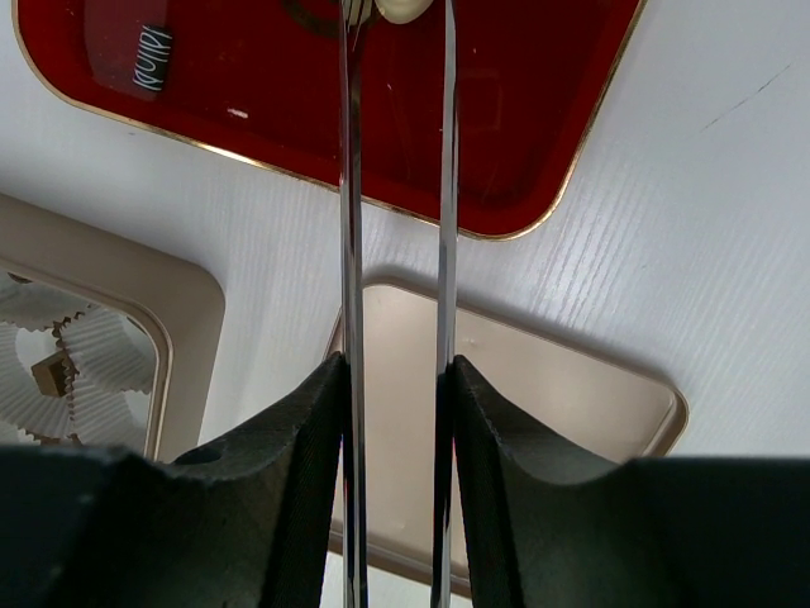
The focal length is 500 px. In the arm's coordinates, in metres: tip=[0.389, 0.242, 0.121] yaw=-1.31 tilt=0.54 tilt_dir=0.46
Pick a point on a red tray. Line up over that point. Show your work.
Red tray: pixel (248, 94)
Spot straight below the gripper: (425, 270)
Gap right in the picture ≈ -0.081 m
Gap up in the picture ≈ 0.080 m
Picture right, in the arm's axes = (cos(yaw), sin(yaw)) = (cos(-1.31), sin(-1.31)) = (0.258, -0.966)
Picture up, in the arm's axes = (-sin(yaw), cos(yaw)) = (0.966, 0.258)
Move = gap right × picture right + gap up × picture up = -0.081 × (0.258, -0.966) + 0.080 × (0.966, 0.258) = (0.056, 0.099) m
Goal = tip + move = (0.389, 0.242) + (0.056, 0.099) = (0.445, 0.341) m
Length of the move = √(0.056² + 0.099²) = 0.114 m
Lined up before moving (within 0.02 m)? 0.114 ≥ 0.02, so no
